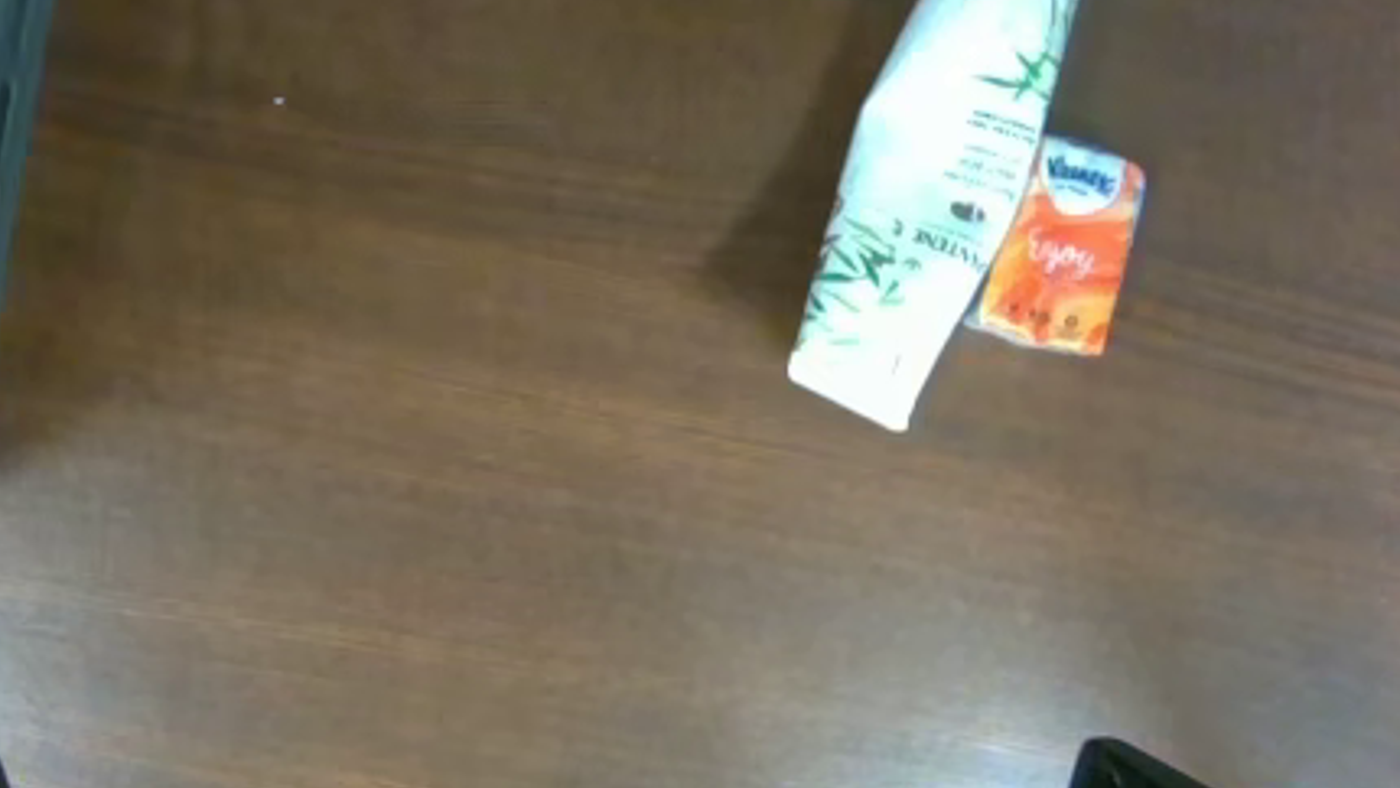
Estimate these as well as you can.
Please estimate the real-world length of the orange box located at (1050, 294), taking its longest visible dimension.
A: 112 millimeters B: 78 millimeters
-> B
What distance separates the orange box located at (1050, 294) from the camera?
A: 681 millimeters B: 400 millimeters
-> B
